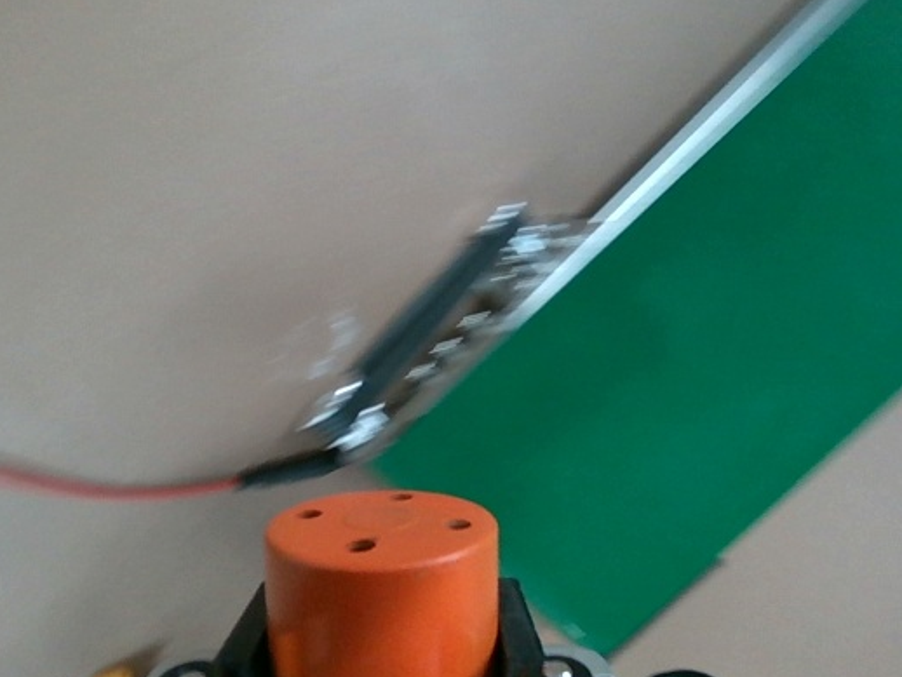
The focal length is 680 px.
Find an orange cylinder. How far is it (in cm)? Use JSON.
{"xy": [380, 576], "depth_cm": 11.1}
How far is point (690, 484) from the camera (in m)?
0.29
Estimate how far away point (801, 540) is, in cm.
39.5
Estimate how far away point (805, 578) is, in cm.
40.2
